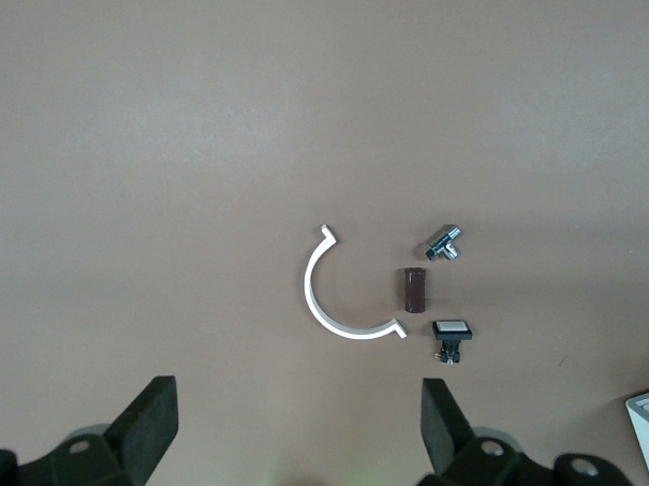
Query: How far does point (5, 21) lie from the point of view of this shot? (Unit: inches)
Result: 22.7 in
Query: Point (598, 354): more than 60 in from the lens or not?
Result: nope
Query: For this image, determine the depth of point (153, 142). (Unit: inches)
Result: 23.5 in
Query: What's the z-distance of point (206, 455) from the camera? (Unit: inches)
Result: 26.9 in
